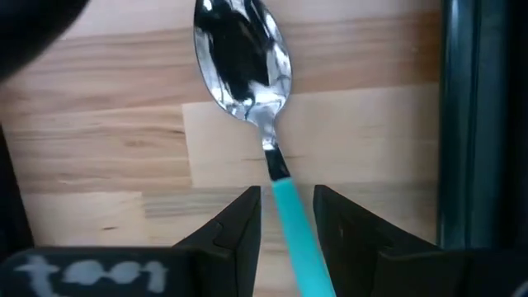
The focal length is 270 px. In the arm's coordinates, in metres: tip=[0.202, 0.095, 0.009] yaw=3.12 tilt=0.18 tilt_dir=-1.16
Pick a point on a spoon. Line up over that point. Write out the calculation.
Spoon: pixel (272, 157)
Going straight down, the gripper lands at: (290, 184)
Error right in the picture ≈ -0.009 m
Error up in the picture ≈ 0.013 m
Picture right, in the arm's axes = (cos(yaw), sin(yaw)) = (cos(3.12), sin(3.12)) = (-1.000, 0.022)
Picture up, in the arm's axes = (-sin(yaw), cos(yaw)) = (-0.022, -1.000)
Move = error right × picture right + error up × picture up = -0.009 × (-1.000, 0.022) + 0.013 × (-0.022, -1.000) = (0.009, -0.013) m
New position = tip + move = (0.202, 0.095) + (0.009, -0.013) = (0.211, 0.082) m
Distance to move = √(0.009² + (-0.013)²) = 0.016 m
Already lined up (within 0.02 m)? 0.016 < 0.02, so yes
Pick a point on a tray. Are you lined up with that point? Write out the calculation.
Tray: pixel (478, 124)
Going straight down, the gripper lands at: (290, 184)
Error right in the picture ≈ 0.077 m
Error up in the picture ≈ 0.030 m
Picture right, in the arm's axes = (cos(yaw), sin(yaw)) = (cos(3.12), sin(3.12)) = (-1.000, 0.022)
Picture up, in the arm's axes = (-sin(yaw), cos(yaw)) = (-0.022, -1.000)
Move = error right × picture right + error up × picture up = 0.077 × (-1.000, 0.022) + 0.030 × (-0.022, -1.000) = (-0.078, -0.028) m
New position = tip + move = (0.202, 0.095) + (-0.078, -0.028) = (0.124, 0.067) m
Distance to move = √((-0.078)² + (-0.028)²) = 0.083 m
Lined up (within 0.02 m)? 0.083 ≥ 0.02, so no
